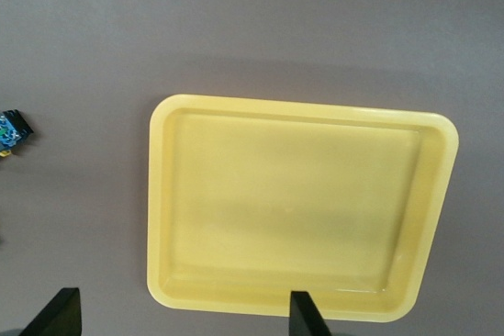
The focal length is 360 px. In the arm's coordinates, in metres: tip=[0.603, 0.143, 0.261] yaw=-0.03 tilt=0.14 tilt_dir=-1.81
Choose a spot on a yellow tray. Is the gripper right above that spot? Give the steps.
Yellow tray: at (278, 198)
Going straight down, the gripper lands at: (207, 162)
Offset right in the picture ≈ 0.084 m
Offset up in the picture ≈ -0.046 m
Picture right, in the arm's axes = (cos(yaw), sin(yaw)) = (cos(-0.03), sin(-0.03)) = (1.000, -0.030)
Picture up, in the arm's axes = (-sin(yaw), cos(yaw)) = (0.030, 1.000)
Move = offset right · picture right + offset up · picture up = 0.084 · (1.000, -0.030) + (-0.046) · (0.030, 1.000) = (0.083, -0.049) m
Target = tip + move = (0.603, 0.143) + (0.083, -0.049) = (0.686, 0.094) m
Length of the move = √(0.083² + (-0.049)²) = 0.096 m
Lined up (within 0.02 m)? 0.096 ≥ 0.02, so no
